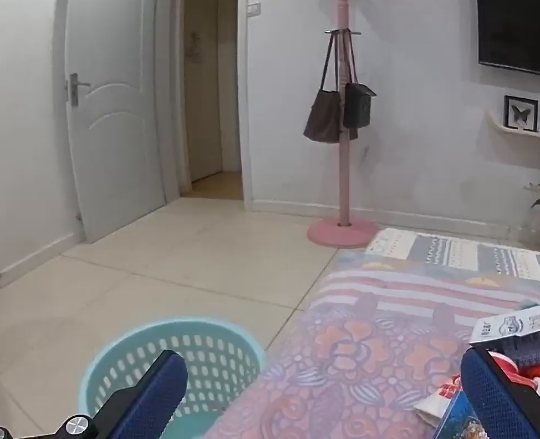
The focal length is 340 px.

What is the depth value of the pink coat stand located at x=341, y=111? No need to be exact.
148 centimetres.
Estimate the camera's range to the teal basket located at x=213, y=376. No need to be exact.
53 centimetres.
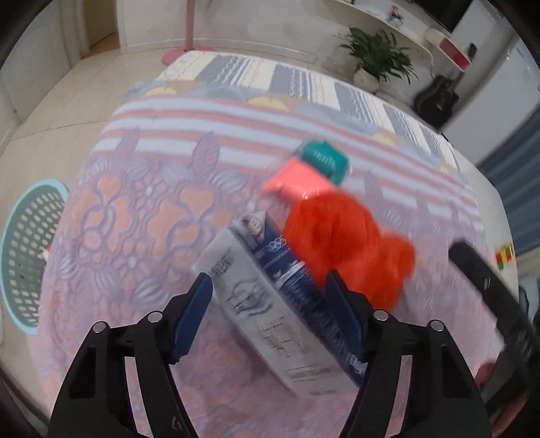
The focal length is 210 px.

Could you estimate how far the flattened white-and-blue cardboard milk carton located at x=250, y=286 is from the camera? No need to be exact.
12 centimetres.
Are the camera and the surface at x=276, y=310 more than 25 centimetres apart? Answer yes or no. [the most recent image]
No.
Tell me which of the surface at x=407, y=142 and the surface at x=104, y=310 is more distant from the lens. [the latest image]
The surface at x=407, y=142.
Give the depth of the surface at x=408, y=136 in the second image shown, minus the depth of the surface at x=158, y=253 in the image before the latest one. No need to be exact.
-134 centimetres.
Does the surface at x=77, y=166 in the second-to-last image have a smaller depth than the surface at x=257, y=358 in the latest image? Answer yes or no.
No.
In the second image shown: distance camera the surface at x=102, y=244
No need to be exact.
13 centimetres.
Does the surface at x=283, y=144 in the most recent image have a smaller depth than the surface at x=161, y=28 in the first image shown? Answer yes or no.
Yes.
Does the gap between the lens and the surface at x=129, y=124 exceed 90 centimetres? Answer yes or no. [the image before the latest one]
Yes.
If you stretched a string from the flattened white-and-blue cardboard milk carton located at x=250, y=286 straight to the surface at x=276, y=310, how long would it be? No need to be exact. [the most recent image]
2 centimetres.
